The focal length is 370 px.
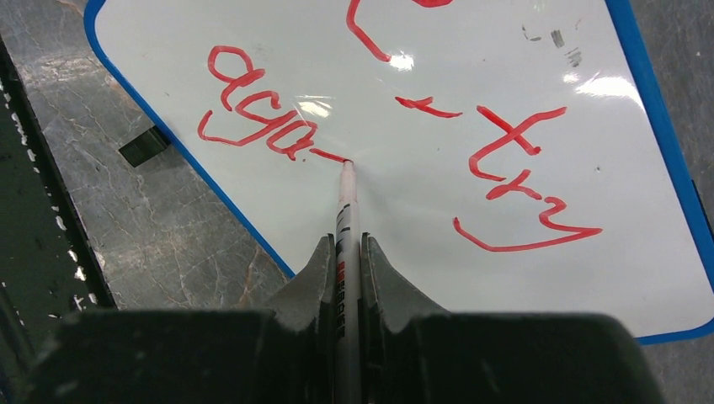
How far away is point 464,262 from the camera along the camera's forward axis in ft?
0.659

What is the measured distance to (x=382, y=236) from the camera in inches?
8.16

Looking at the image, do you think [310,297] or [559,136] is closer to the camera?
[310,297]

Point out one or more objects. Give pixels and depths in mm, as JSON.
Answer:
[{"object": "board", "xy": [404, 194], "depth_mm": 188}, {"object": "white marker", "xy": [347, 210], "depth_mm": 155}]

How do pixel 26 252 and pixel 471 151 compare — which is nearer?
pixel 471 151

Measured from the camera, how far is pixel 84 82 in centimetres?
21.1

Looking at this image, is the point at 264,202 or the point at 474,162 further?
the point at 264,202

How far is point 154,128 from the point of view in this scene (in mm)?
202

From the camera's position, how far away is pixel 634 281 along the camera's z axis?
0.178m

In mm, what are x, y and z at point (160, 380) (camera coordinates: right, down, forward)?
(-16, 15, 30)

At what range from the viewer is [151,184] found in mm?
230

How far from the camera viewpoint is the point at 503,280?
20.0 centimetres

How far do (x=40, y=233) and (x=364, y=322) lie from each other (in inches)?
8.80

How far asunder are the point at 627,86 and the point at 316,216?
15.7cm

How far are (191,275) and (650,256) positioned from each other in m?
0.262

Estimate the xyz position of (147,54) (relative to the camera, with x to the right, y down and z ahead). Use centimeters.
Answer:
(-10.7, -7.7, 18.7)

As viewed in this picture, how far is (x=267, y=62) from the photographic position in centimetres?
17.1

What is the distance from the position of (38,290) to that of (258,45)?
0.655ft
